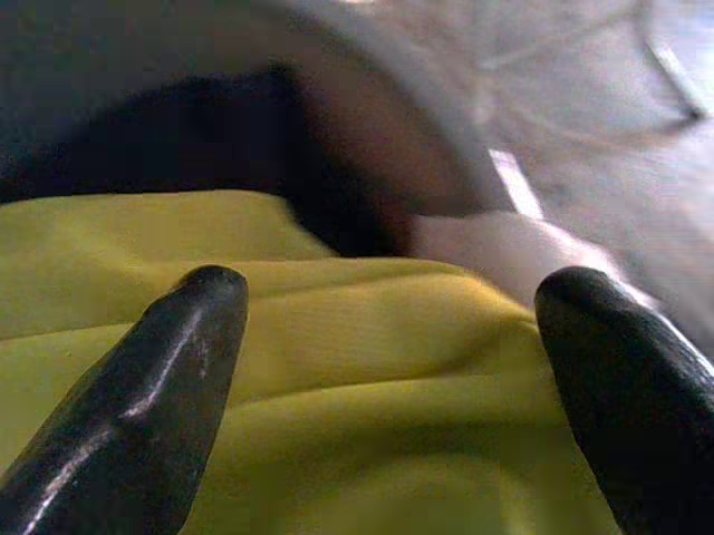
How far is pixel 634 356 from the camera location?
0.068 meters

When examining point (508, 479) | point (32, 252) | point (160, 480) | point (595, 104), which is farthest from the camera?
point (595, 104)

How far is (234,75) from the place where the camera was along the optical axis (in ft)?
0.691

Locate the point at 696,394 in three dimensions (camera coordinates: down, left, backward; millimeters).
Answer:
(17, -44, -59)

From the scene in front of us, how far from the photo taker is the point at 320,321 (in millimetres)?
100

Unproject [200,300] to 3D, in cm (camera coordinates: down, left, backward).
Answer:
(0.6, 2.8, -7.8)

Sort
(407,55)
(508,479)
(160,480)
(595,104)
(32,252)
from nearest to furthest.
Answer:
(160,480), (508,479), (32,252), (407,55), (595,104)

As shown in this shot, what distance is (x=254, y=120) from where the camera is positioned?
0.208 m

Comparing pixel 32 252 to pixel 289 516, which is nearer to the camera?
pixel 289 516

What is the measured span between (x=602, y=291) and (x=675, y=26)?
1185mm

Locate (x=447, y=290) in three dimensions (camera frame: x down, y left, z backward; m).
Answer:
(0.005, -0.020, -0.104)

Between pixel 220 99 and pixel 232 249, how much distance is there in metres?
0.099

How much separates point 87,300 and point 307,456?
76mm

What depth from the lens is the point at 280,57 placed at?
196 millimetres

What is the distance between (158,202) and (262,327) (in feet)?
0.281

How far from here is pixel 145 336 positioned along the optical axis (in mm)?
67

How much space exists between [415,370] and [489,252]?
2.61 inches

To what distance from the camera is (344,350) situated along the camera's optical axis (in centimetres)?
9.7

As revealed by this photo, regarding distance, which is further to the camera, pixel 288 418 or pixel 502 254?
pixel 502 254

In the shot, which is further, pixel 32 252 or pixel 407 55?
pixel 407 55

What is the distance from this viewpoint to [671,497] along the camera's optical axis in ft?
0.199

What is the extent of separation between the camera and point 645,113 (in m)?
0.891
